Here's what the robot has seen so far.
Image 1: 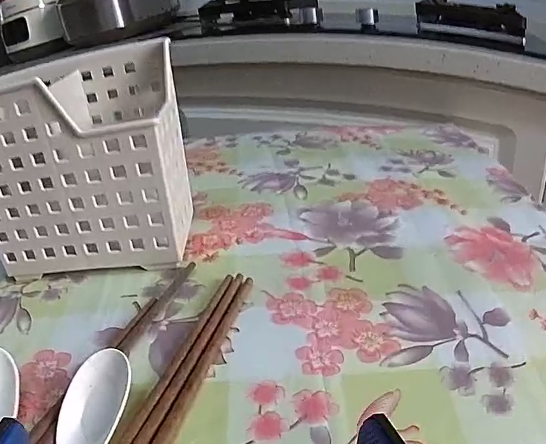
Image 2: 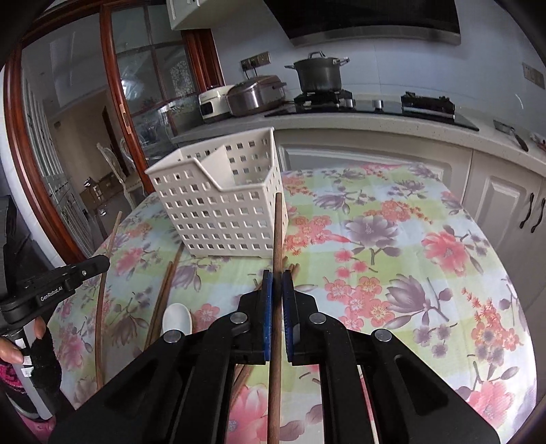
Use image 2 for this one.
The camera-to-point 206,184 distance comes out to 0.219 m.
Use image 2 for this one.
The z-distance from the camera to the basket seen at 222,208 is 0.235 m.
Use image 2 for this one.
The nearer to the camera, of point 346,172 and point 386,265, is point 386,265.
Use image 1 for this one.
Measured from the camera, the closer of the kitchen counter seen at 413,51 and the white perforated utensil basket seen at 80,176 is the white perforated utensil basket.
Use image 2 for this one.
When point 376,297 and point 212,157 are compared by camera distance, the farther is point 212,157.
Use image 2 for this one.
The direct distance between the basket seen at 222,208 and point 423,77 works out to 1.147 m.
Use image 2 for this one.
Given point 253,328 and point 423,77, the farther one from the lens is point 423,77.
